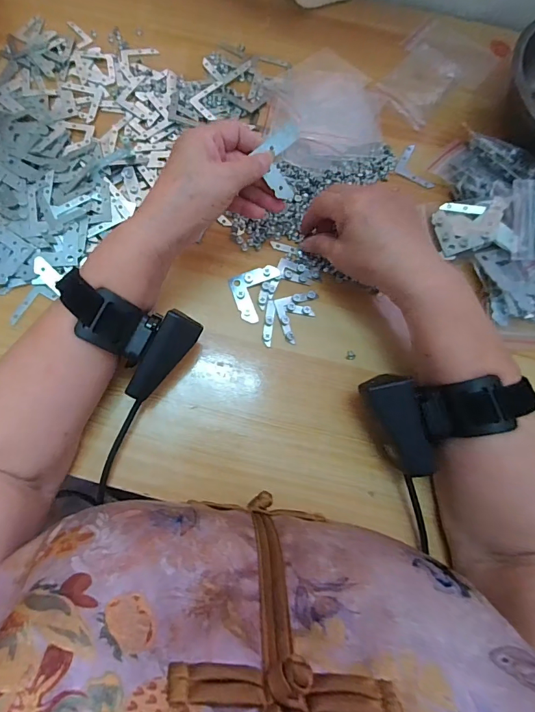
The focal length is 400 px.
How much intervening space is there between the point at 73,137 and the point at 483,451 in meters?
0.441

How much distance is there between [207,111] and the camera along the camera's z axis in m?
0.389

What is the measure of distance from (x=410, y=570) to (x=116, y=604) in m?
0.140

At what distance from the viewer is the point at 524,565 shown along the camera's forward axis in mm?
293

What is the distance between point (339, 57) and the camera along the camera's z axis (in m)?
0.436

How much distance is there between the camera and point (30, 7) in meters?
0.391

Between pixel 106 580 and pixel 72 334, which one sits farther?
pixel 72 334

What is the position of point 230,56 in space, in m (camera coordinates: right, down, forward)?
(-0.045, -0.342, 0.414)

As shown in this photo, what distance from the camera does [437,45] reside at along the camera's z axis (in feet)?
1.529

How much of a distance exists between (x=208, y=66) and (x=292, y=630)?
1.625 ft

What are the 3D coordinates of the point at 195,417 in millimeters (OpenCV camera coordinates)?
(-63, 47, 333)

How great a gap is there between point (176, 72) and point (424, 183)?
0.291 m

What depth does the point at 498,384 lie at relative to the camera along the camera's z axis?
0.969ft

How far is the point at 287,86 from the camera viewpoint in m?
0.411

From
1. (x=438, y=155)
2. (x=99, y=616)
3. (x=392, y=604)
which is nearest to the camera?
(x=99, y=616)

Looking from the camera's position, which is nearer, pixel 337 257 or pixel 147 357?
pixel 147 357

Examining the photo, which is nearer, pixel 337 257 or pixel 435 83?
pixel 337 257

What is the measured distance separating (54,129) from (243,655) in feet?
1.436

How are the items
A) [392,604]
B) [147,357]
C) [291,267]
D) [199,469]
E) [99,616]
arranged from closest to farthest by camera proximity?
[99,616] → [392,604] → [147,357] → [199,469] → [291,267]

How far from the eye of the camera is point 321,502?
1.117 feet

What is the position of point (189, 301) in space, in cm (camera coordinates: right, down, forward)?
(-7.3, -5.1, 34.8)

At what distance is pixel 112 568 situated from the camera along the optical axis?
18.3 cm

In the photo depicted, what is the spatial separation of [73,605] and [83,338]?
0.144m
